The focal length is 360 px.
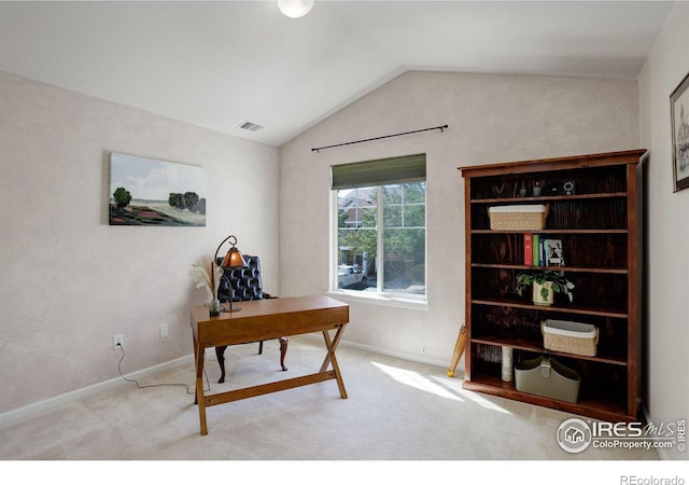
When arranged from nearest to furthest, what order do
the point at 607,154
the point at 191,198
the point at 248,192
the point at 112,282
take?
the point at 607,154 → the point at 112,282 → the point at 191,198 → the point at 248,192

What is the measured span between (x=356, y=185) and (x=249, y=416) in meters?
2.43

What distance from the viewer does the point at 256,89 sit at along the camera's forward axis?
324 cm

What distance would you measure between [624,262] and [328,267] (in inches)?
106

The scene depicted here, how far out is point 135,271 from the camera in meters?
3.07

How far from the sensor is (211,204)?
370 cm

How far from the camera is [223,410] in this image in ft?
8.31

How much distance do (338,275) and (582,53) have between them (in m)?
2.95

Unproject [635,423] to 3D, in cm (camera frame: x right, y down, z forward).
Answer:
(182, 113, 224)

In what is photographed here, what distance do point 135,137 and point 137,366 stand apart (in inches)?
77.5

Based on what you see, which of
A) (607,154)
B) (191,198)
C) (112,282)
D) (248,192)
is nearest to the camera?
(607,154)

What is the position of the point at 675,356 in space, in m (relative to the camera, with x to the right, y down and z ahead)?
(1.65, 0.57, 1.78)

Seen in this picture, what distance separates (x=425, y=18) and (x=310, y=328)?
7.43 feet

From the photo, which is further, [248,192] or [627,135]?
[248,192]

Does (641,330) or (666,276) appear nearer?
(666,276)

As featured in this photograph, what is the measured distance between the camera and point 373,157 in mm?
3736

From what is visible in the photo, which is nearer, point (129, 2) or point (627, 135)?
point (129, 2)

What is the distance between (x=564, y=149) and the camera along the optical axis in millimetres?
2756

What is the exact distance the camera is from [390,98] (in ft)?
11.9

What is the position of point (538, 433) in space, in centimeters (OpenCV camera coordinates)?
(120, 118, 221)

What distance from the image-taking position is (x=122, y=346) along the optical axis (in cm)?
298

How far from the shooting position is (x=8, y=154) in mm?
2355

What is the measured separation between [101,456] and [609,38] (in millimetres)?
3778
